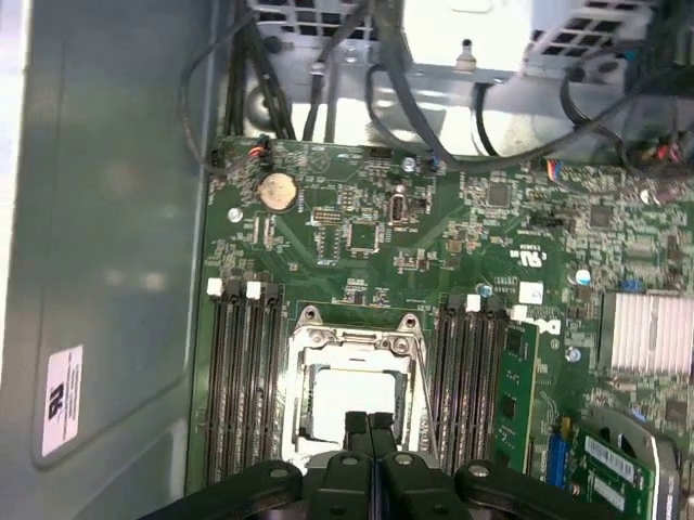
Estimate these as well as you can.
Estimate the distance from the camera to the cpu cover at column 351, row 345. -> Estimated at 235 mm.
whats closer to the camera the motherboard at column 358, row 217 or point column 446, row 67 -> That would be point column 446, row 67.
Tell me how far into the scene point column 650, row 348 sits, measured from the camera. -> About 232 mm from the camera.
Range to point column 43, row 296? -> I'd estimate 121 mm.
